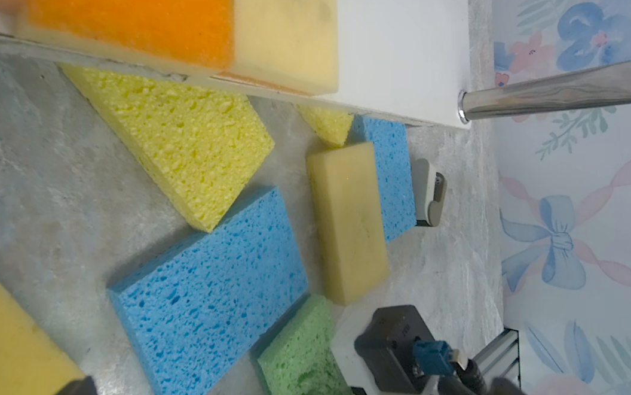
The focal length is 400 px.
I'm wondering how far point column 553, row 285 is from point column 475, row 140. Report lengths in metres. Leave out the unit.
0.279
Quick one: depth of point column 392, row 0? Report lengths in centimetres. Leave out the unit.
29.4
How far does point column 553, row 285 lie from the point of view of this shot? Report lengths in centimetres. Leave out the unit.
69.9
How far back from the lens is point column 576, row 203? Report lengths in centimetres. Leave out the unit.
67.4
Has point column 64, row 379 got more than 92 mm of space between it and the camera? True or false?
true
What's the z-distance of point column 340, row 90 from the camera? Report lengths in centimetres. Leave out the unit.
24.5
